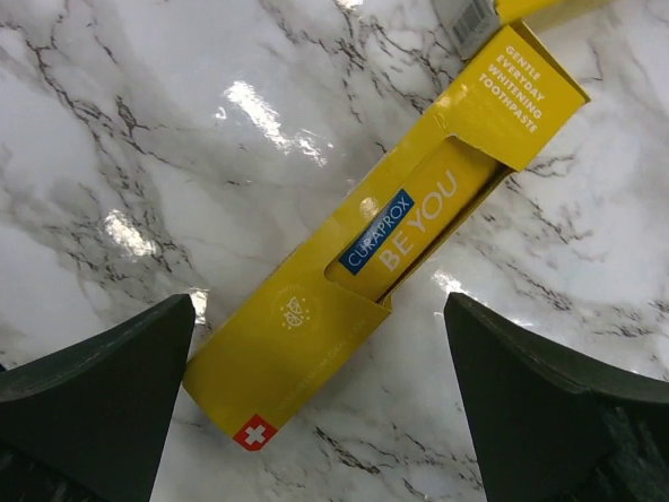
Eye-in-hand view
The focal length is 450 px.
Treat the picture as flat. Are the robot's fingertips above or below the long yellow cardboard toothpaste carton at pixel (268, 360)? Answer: In the picture, the robot's fingertips are above the long yellow cardboard toothpaste carton at pixel (268, 360).
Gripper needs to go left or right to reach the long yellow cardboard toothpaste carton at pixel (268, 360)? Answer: Hmm, left.
